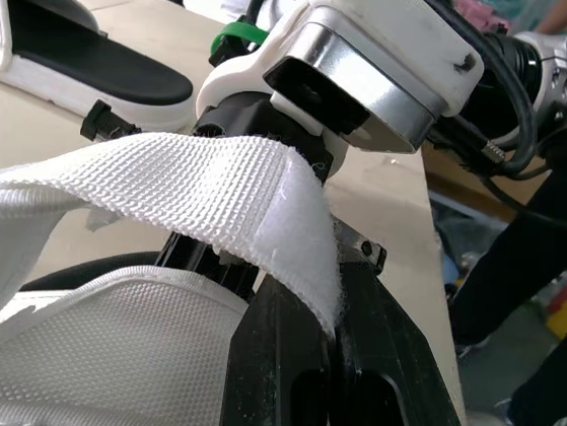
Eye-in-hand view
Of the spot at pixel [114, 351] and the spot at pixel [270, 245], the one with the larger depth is the spot at pixel [114, 351].
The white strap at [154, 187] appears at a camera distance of 0.062 meters.
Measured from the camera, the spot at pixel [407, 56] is 0.092 meters away.
